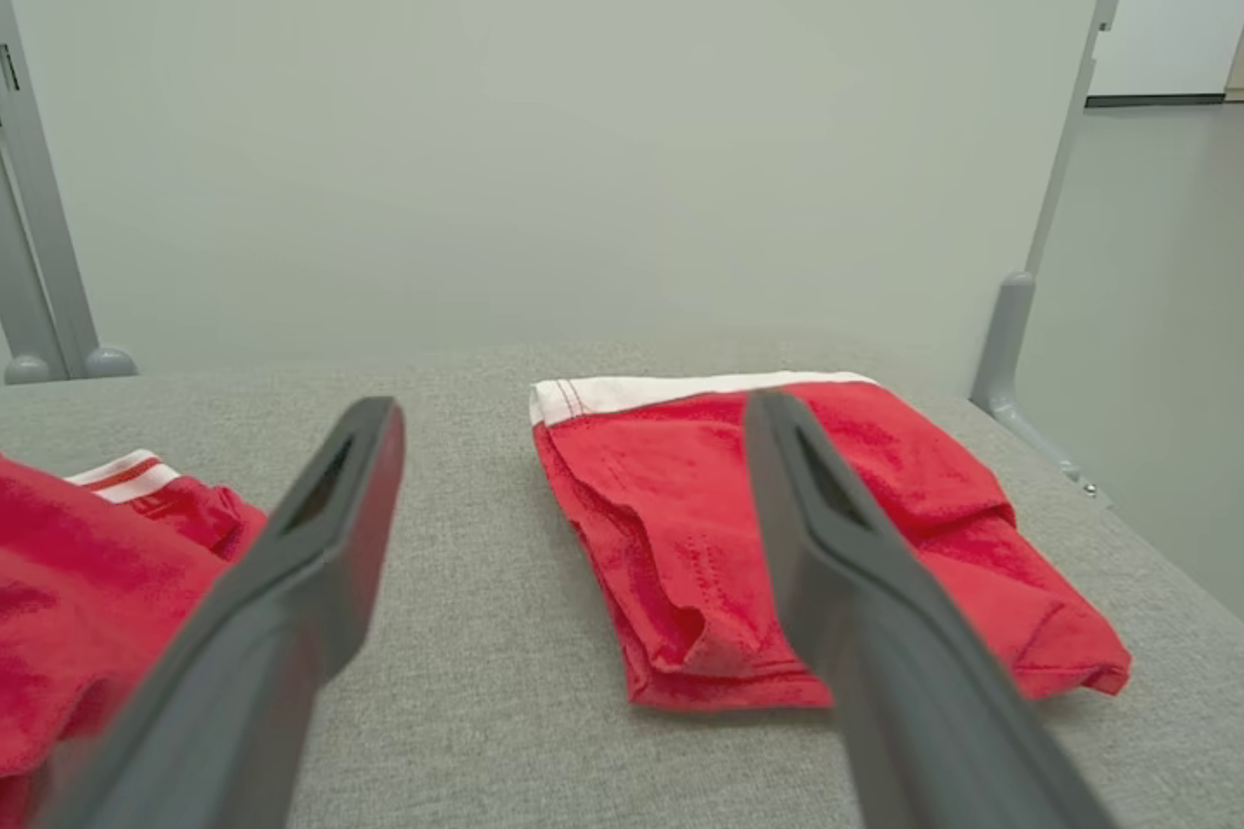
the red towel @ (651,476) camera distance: 30.9 centimeters
